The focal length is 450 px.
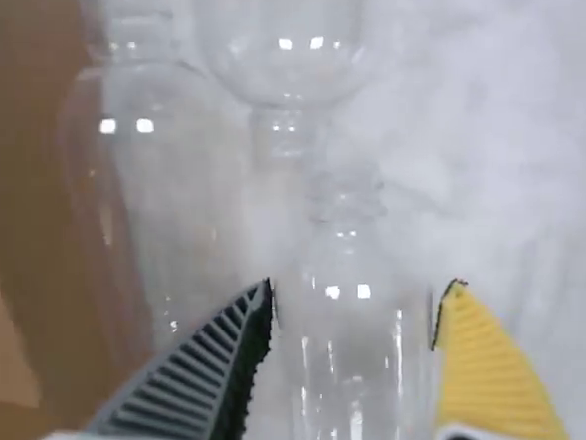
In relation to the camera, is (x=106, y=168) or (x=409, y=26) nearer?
(x=409, y=26)

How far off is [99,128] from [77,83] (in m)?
0.016

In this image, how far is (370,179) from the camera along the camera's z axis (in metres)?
0.149

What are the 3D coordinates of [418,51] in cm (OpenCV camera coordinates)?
(3.8, -5.1, 13.5)

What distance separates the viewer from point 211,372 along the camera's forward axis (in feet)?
0.315

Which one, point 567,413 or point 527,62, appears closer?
point 527,62

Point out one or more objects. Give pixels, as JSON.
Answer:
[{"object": "clear bottle", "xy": [351, 385]}]

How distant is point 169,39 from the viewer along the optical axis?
147 mm

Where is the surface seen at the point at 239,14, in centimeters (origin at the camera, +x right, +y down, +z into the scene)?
(-1.6, -6.3, 14.0)

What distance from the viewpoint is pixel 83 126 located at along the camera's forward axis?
16.0 cm

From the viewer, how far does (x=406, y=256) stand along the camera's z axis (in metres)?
0.154

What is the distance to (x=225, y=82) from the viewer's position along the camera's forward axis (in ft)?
0.482

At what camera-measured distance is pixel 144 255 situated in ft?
0.564

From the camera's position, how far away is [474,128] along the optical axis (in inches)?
5.46

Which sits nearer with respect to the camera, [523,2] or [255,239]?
[523,2]

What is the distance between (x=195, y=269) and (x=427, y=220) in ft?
0.283

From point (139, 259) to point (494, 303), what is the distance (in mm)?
130

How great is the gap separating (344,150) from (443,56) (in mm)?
40
